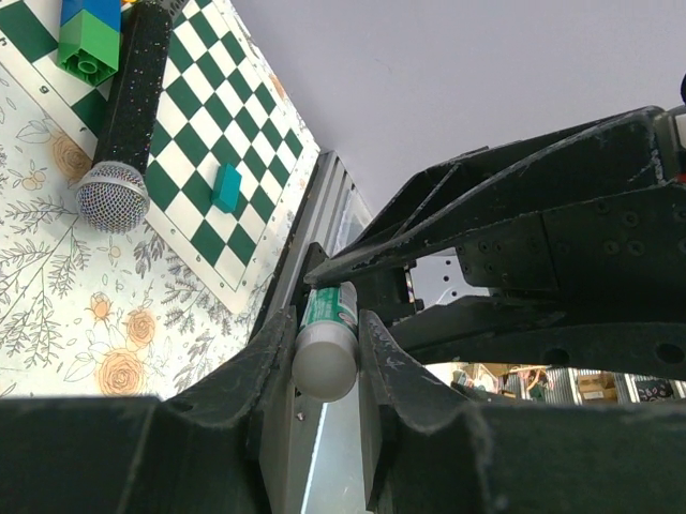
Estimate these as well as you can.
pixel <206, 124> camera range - 501 mm.
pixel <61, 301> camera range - 315 mm.
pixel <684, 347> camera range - 141 mm.
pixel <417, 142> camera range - 760 mm.
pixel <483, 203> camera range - 157 mm.
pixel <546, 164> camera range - 147 mm.
